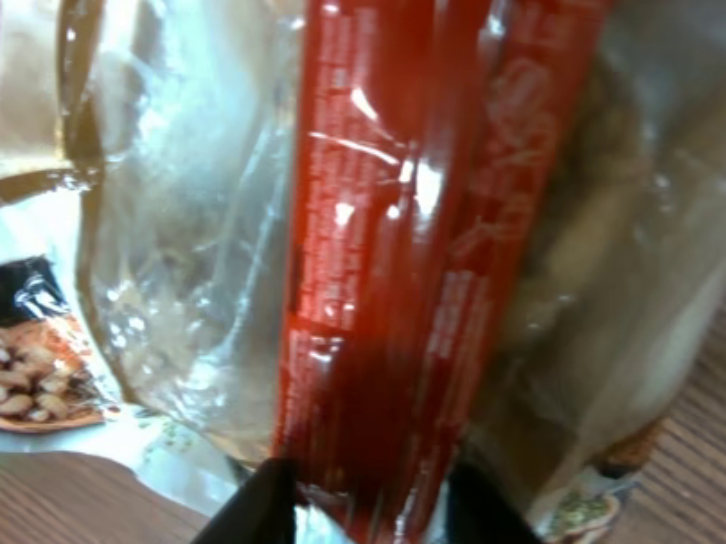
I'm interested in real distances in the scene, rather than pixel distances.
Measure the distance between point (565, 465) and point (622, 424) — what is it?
1.2cm

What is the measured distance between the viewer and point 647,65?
0.254 feet

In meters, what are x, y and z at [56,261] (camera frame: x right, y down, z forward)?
(-0.055, -0.002, 0.106)

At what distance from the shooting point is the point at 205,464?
0.120 meters

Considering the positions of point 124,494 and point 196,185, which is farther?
point 124,494

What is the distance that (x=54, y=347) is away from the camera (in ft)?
0.375

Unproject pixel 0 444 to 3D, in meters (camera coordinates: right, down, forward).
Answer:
(-0.073, 0.035, 0.118)

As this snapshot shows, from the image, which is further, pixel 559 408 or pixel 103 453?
pixel 103 453

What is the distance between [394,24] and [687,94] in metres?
0.043

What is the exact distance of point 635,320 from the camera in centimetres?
8.7

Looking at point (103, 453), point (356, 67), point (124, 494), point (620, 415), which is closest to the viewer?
point (356, 67)

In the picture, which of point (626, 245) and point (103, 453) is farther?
point (103, 453)

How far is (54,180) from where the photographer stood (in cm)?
10.1

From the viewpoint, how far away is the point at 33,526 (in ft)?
0.595

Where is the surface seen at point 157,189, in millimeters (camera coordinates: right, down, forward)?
(-35, -14, 99)

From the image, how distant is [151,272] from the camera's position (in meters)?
0.101

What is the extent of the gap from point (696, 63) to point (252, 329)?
7.7 centimetres

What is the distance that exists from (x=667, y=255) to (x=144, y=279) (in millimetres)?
84

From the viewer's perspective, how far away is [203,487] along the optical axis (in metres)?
0.122

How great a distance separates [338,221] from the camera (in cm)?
7.4

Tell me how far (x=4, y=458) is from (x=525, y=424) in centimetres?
15.8

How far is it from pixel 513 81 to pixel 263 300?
0.172 feet

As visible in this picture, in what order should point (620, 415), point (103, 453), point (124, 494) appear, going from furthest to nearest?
point (124, 494)
point (103, 453)
point (620, 415)
